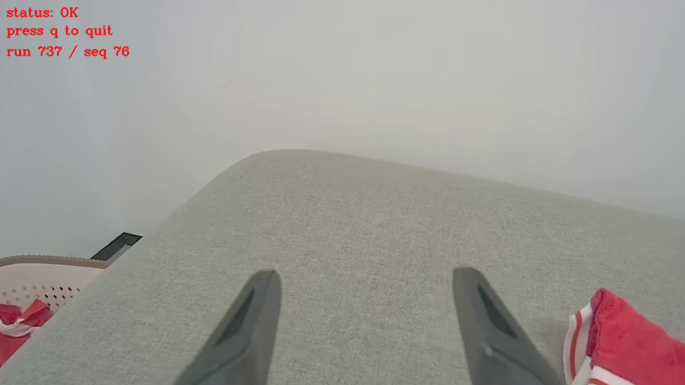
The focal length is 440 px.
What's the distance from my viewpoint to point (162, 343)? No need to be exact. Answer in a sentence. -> Point (162, 343) lies at roughly 11in from the camera.
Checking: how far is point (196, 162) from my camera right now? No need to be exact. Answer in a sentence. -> In this image, the depth of point (196, 162) is roughly 32in.
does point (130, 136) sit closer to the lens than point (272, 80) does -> no
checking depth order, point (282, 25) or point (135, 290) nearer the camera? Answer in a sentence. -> Between point (282, 25) and point (135, 290), the one closer to the camera is point (135, 290).
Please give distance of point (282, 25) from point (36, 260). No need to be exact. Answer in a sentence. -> The Euclidean distance from point (282, 25) to point (36, 260) measures 21in.
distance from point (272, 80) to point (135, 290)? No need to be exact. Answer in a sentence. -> The 3D distance between point (272, 80) and point (135, 290) comes to 17in.
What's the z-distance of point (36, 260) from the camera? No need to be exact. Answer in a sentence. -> Along the camera's viewing axis, point (36, 260) is 28in out.
